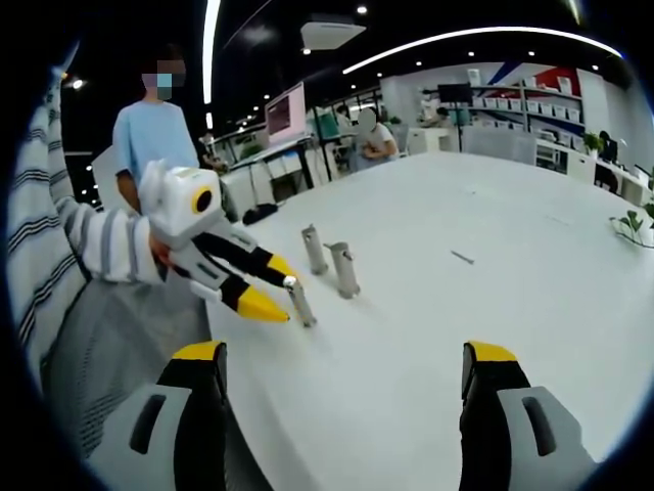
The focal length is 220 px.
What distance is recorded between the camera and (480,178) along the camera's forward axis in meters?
0.53

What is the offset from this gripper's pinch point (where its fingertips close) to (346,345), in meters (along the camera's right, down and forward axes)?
(0.004, 0.030, 0.068)

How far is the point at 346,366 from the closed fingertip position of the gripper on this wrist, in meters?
0.07

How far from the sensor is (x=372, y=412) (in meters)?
0.13

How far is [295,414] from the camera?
0.453 feet

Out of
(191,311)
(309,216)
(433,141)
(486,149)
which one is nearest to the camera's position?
(191,311)

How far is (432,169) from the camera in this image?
26.83 inches

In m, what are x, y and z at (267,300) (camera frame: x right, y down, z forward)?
(-0.065, 0.046, 0.186)

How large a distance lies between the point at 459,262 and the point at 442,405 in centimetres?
18.9

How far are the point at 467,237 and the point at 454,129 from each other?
417.7 cm

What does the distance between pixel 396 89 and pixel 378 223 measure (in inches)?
240.72

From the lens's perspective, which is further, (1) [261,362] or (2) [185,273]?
(1) [261,362]

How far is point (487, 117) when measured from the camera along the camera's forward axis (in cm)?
343.4

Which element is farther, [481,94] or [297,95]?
[481,94]

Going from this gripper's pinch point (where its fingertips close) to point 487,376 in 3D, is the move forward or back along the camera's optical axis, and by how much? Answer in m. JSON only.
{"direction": "back", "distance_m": 0.065}

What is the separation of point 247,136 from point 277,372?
19.069 ft

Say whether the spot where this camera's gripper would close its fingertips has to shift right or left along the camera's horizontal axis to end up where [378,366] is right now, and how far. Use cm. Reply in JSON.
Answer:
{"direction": "right", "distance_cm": 3.1}

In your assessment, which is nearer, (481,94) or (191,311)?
(191,311)

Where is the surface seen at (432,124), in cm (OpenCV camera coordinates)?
(218.1, -288.4, 404.7)

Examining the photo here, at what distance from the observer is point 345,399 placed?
5.73 inches

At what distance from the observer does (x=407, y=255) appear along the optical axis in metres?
0.30

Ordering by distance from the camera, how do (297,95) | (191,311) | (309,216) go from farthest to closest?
(297,95) → (309,216) → (191,311)

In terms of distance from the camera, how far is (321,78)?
1.58m

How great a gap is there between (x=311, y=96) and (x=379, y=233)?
2.01 metres

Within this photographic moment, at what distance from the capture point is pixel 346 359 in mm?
180

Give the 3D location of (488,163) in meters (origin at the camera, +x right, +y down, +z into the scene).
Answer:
(0.621, -0.355, 0.681)

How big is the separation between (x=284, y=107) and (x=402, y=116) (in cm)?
526.5
